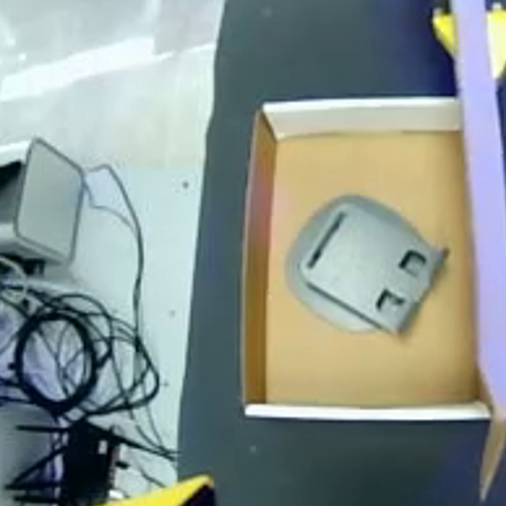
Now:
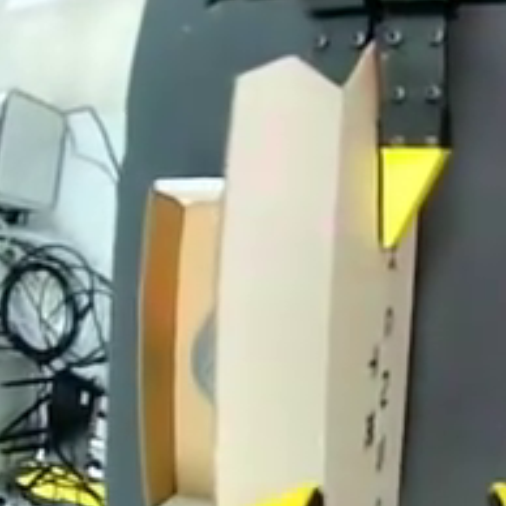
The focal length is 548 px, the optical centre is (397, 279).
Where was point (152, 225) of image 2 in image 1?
[257, 147]
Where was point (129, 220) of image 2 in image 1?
[220, 161]
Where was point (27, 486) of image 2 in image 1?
out of view
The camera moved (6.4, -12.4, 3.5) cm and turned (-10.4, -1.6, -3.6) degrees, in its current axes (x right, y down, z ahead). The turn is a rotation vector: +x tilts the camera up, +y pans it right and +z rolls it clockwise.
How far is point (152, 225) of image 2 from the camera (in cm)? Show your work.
Same point in image 1: (257, 147)
Lens distortion: too large to triangulate
Depth: about 28.9 cm
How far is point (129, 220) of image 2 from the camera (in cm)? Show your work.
Same point in image 1: (220, 161)
Lens distortion: too large to triangulate
Depth: about 33.0 cm
